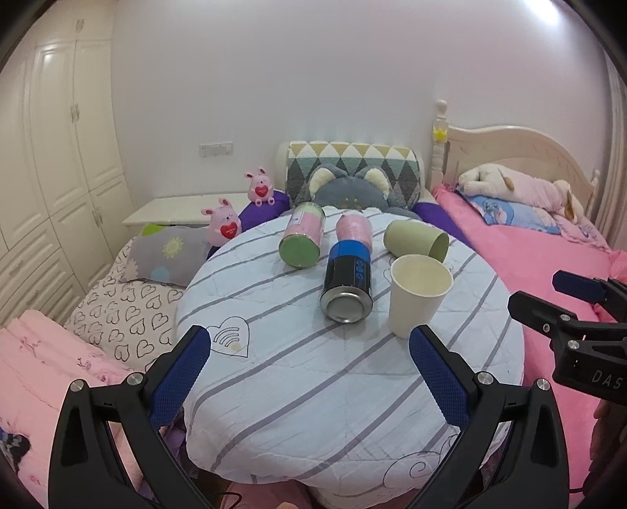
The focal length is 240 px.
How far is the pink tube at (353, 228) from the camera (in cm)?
42.2
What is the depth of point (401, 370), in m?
0.232
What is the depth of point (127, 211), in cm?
158.2
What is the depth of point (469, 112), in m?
0.935
